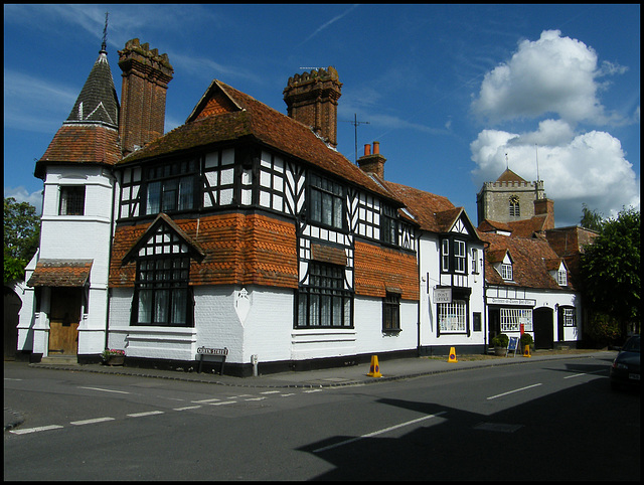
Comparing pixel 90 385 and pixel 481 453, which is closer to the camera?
pixel 481 453

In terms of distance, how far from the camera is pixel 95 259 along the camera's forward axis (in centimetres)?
2122

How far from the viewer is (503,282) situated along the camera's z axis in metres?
35.3

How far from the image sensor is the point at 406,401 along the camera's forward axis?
497 inches

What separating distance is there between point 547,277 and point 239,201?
28406mm

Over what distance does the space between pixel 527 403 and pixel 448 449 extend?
5280mm

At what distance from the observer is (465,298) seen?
3173 centimetres

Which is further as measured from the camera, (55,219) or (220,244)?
(55,219)

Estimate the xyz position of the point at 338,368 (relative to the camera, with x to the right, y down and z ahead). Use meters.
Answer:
(0.62, 4.75, 21.23)

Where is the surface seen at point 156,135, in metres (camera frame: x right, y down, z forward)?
(-7.05, -4.56, 24.03)

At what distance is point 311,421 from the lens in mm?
10172

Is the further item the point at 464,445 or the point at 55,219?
the point at 55,219

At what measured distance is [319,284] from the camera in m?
21.0

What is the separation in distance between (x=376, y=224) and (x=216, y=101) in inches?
349

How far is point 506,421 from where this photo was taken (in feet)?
33.5

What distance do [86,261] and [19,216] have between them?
36.3m

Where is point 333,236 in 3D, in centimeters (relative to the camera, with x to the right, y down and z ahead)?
(45, -22, 2198)

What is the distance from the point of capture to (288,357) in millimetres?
19234

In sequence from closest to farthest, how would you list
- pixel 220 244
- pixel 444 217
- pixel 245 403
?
1. pixel 245 403
2. pixel 220 244
3. pixel 444 217

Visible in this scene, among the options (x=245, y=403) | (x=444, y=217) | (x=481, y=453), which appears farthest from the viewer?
(x=444, y=217)

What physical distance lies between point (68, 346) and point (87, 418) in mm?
12121

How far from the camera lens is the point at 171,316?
19.3 meters

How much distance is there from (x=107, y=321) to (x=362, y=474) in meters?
16.9
